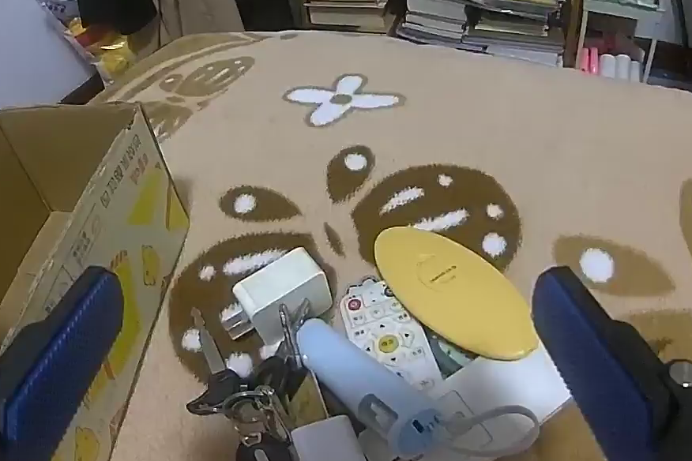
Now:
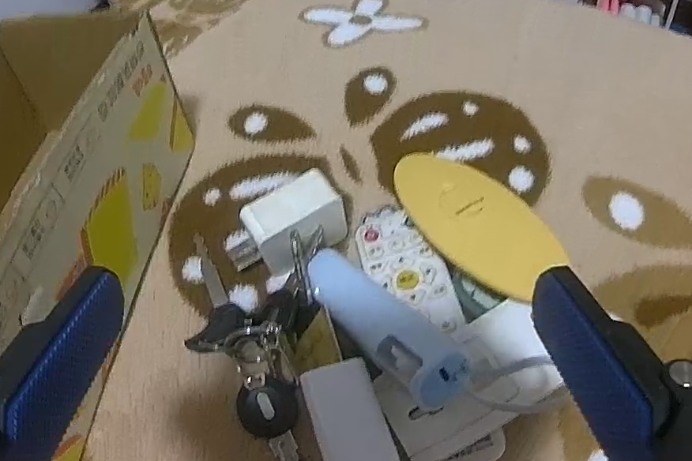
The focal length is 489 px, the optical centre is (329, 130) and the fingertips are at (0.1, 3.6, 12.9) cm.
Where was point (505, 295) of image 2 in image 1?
[477, 353]
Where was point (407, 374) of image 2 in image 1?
[385, 428]
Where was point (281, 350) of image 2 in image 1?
[275, 411]
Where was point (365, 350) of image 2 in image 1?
[350, 409]
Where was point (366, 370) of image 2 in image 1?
[351, 426]
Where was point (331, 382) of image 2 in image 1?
[318, 437]
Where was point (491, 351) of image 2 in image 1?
[465, 403]
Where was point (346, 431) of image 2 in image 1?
out of view
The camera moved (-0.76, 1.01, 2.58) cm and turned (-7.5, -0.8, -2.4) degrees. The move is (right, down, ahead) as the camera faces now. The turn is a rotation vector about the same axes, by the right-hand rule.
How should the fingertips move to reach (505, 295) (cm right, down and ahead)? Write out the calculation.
Match in image 1: (477, 353)
Lens distortion: large, but it mostly cancels out here
With the camera's turn undone = (477, 353) rotated by (7.5, 0.8, 2.4) degrees = (469, 286)
Shift in x = 469 - 505 = -36 px
Pixels from centre = 469 - 329 = 140 px
Depth = (focal length * move right - pixels from centre * move ahead) / shift = (489 * (-0.76) - 140 * 2.58) / (-36) = (-371.64 - 361.2) / (-36) = -732.84 / (-36) = 20.4 cm
Right of the camera ≈ 8.0 cm
Down from the camera ≈ 7.6 cm
Offset = (right, down, depth) - fingertips = (8.0, 7.6, 20.4) - (0.1, 3.6, 12.9) = (7.9, 4.0, 7.5) cm
Would the fingertips close on that exact spot? no
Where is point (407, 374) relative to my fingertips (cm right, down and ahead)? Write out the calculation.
Match in image 1: (385, 428)
Lens distortion: large, but it mostly cancels out here
With the camera's turn undone = (385, 428) rotated by (7.5, 0.8, 2.4) degrees = (378, 349)
Shift in x = 378 - 407 = -29 px
Pixels from centre = 378 - 329 = 49 px
Depth = (focal length * move right - pixels from centre * move ahead) / shift = (489 * (-0.76) - 49 * 2.58) / (-29) = (-371.64 - 126.42) / (-29) = -498.06 / (-29) = 17.2 cm
Right of the camera ≈ 3.0 cm
Down from the camera ≈ 9.5 cm
Offset = (right, down, depth) - fingertips = (3.0, 9.5, 17.2) - (0.1, 3.6, 12.9) = (2.9, 5.9, 4.3) cm
Would the fingertips close on that exact spot? no
